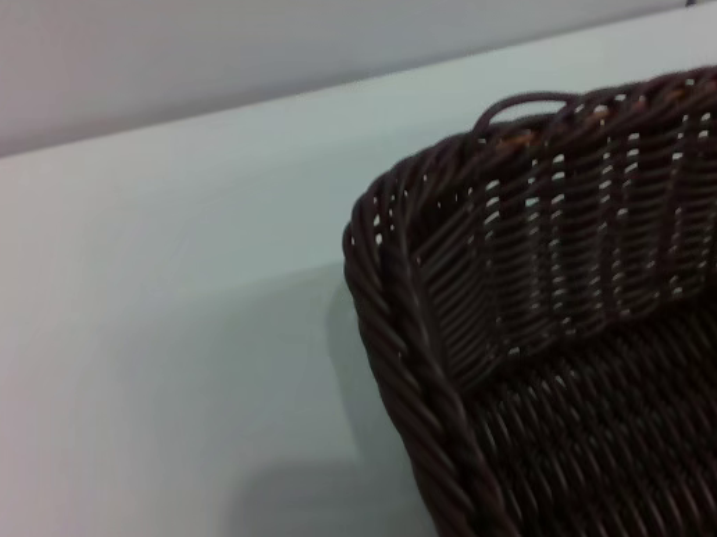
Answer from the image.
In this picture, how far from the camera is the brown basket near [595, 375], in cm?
36.1 cm

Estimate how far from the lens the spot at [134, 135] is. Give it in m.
0.446 m

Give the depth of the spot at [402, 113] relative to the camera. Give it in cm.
44.2 cm

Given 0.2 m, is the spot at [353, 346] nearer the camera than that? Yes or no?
No

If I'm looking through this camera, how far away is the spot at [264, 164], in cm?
43.1 cm

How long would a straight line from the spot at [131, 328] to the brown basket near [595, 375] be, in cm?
20.6 cm

